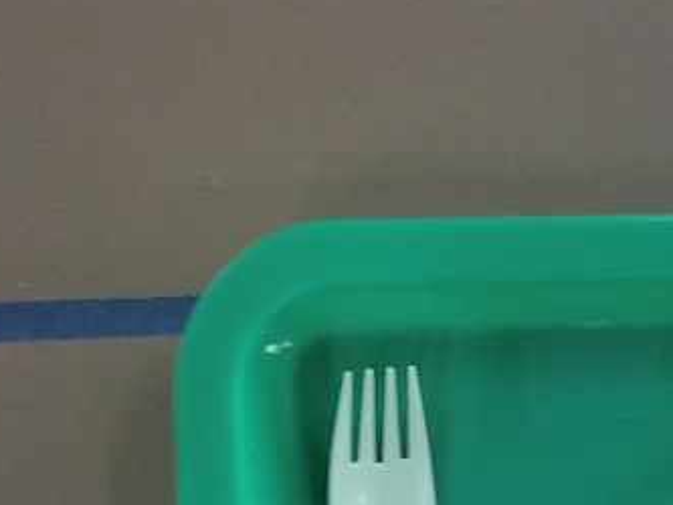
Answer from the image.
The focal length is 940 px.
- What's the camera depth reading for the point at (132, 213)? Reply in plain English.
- The point at (132, 213) lies at roughly 23 centimetres from the camera.
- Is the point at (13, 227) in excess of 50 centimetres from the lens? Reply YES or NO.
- NO.
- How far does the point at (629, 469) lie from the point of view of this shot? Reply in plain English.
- Along the camera's viewing axis, the point at (629, 469) is 23 centimetres out.
